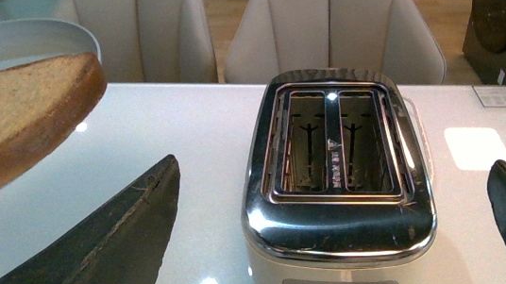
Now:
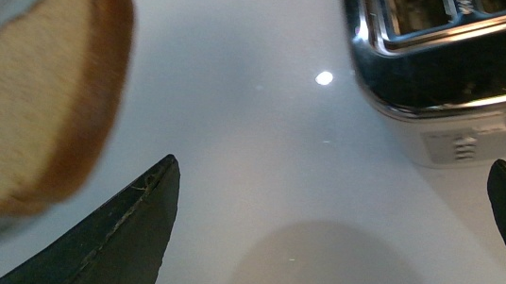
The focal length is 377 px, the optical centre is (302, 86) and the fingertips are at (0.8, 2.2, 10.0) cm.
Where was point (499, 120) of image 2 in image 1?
[345, 278]
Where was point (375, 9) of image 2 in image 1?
[273, 170]
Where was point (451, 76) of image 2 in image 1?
[314, 228]
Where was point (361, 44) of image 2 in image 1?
[254, 190]
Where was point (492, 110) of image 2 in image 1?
[339, 263]
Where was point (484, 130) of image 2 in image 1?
out of view
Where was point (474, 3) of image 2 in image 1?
[343, 182]
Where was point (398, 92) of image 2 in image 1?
[274, 233]
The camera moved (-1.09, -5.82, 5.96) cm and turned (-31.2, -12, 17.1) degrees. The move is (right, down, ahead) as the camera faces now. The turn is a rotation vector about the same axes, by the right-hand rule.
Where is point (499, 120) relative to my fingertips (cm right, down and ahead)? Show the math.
Same point in image 1: (345, 278)
Lens distortion: small
Corrected for the turn = (345, 278) rotated by (31.2, 12, -17.1) degrees = (443, 33)
Parallax in y = 33 − 120 = -87 px
Pixels from centre = 33 − 86 = -53 px
Depth = (focal length × move down − pixels from centre × move ahead) / parallax = (377 × (-5.82) − (-53) × 5.96) / (-87) = (-2194.14 − (-315.88)) / (-87) = -1878.26 / (-87) = 21.6 cm
Right of the camera ≈ 11.5 cm
Down from the camera ≈ 2.0 cm
From the fingertips = (right, down, depth) − fingertips = (11.5, 2.0, 21.6) − (0.8, 2.2, 10.0) = (10.7, -0.2, 11.6) cm
Between the fingers? no
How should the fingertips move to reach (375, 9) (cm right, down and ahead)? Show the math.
Same point in image 1: (273, 170)
Lens distortion: small
Corrected for the turn = (273, 170) rotated by (31.2, 12, -17.1) degrees = (348, -46)
Parallax in y = -46 − 9 = -55 px
Pixels from centre = -46 − 86 = -132 px
Depth = (focal length × move down − pixels from centre × move ahead) / parallax = (377 × (-5.82) − (-132) × 5.96) / (-55) = (-2194.14 − (-786.72)) / (-55) = -1407.42 / (-55) = 25.6 cm
Right of the camera = (x − centre x) × depth / focal length = (375 − 302) × 25.6 / 377 = 5.0 cm
Down from the camera = (y − centre y) × depth / focal length = (9 − 86) × 25.6 / 377 = -5.2 cm
From the fingertips = (right, down, depth) − fingertips = (5.0, -5.2, 25.6) − (0.8, 2.2, 10.0) = (4.2, -7.4, 15.6) cm
Between the fingers? no
